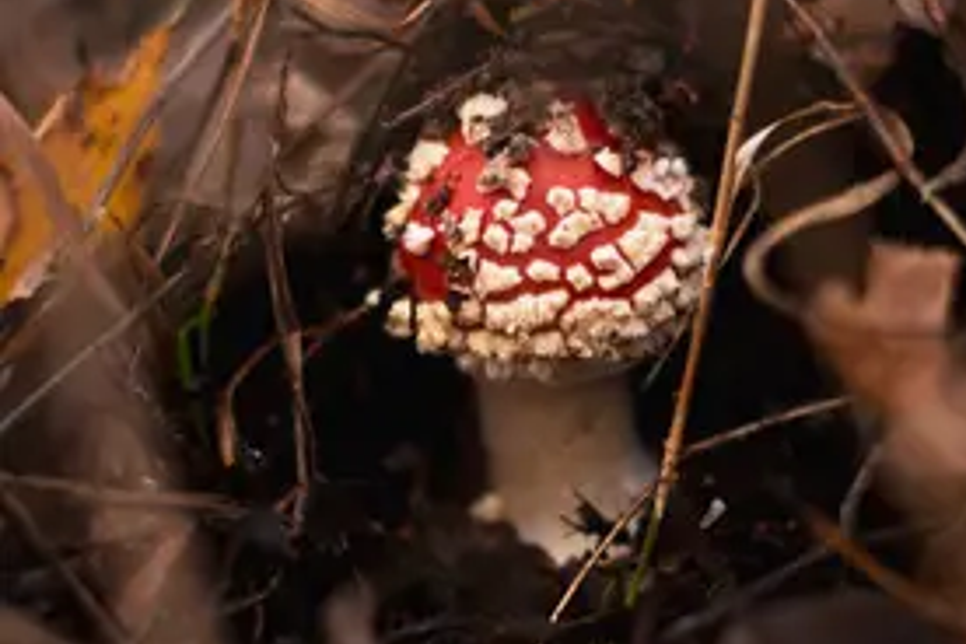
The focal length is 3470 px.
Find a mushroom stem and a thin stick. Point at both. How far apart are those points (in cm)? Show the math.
Mushroom stem: at (561, 453), depth ≈ 53.4 cm
Thin stick: at (754, 29), depth ≈ 45.5 cm
Gap across the image ≈ 6.1 cm
Depth gap = 53.4 - 45.5 = 7.9 cm
Straight-line distance = √(gap across the image² + depth gap²) = √(6.1² + 7.9²) = 10.0 cm
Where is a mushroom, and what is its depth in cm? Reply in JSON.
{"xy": [547, 292], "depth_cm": 49.8}
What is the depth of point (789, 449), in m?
0.488
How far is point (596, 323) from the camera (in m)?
0.503
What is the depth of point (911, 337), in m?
0.409
